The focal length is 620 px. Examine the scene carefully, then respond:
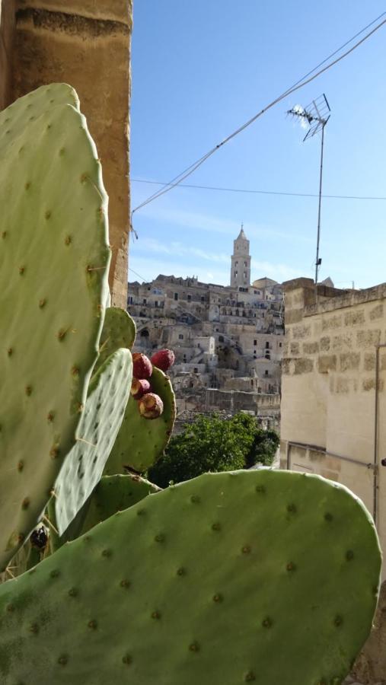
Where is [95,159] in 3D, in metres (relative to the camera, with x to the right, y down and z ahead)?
(-0.15, -0.28, 0.93)

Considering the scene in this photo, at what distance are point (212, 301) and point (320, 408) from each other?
65.3m

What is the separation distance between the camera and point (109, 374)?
3.99 feet

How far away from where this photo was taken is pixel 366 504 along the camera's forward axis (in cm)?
387

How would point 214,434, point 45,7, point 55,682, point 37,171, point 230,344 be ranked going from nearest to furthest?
point 55,682, point 37,171, point 45,7, point 214,434, point 230,344

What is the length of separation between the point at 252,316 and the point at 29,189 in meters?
68.3

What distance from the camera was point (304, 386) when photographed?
473 centimetres

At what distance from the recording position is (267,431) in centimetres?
2517

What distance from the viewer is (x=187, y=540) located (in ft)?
2.94

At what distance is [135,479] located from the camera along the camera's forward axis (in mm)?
1475

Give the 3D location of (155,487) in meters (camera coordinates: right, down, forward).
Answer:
(-0.09, 0.35, 1.50)

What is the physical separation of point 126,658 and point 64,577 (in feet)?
0.46

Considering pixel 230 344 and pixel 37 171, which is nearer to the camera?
pixel 37 171

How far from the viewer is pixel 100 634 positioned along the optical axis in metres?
0.86

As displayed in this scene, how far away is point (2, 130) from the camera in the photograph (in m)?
1.28

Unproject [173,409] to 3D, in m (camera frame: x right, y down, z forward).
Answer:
(-0.06, 0.20, 1.83)

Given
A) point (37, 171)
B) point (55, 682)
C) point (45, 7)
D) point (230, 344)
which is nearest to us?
point (55, 682)

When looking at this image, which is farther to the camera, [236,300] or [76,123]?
[236,300]

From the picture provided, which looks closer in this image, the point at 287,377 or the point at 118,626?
the point at 118,626

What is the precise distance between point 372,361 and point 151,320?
59008mm

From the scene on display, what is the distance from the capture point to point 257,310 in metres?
69.8

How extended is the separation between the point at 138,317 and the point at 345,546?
63.7 meters

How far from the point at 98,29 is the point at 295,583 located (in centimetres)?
194
